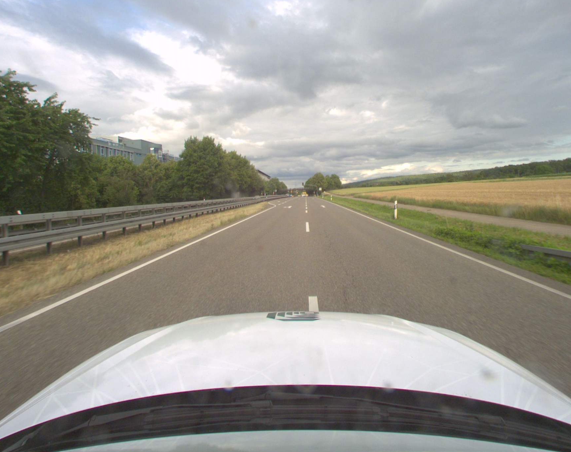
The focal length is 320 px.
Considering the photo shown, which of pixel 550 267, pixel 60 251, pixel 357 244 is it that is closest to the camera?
pixel 550 267

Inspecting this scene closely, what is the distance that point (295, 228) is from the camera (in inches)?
544

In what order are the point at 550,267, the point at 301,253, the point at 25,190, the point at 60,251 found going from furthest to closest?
the point at 25,190, the point at 60,251, the point at 301,253, the point at 550,267

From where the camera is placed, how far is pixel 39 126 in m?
21.1

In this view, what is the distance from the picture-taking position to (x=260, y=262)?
281 inches

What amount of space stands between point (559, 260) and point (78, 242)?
1325cm

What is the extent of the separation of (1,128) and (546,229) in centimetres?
2951

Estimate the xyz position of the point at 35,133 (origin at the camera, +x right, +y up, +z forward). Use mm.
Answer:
(-16188, 5926, 20319)

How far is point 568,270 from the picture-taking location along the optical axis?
566 centimetres

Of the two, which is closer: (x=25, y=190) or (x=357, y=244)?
(x=357, y=244)

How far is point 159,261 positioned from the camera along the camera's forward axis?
295 inches

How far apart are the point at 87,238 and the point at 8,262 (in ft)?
14.0

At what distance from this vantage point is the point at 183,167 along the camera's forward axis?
58.7m

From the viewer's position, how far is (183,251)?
8626 mm

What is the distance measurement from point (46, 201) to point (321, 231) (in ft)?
76.0

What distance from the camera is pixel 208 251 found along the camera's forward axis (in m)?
8.49

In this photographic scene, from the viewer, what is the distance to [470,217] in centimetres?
2207

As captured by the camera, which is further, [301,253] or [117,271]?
[301,253]

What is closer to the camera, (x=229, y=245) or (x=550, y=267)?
(x=550, y=267)

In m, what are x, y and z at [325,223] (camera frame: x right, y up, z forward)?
(1.93, 0.16, 15.53)

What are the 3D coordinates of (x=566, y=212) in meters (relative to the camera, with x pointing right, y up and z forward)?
(14.71, 0.73, 16.62)

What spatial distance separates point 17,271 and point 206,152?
5302cm

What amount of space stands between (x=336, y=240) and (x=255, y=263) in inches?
152
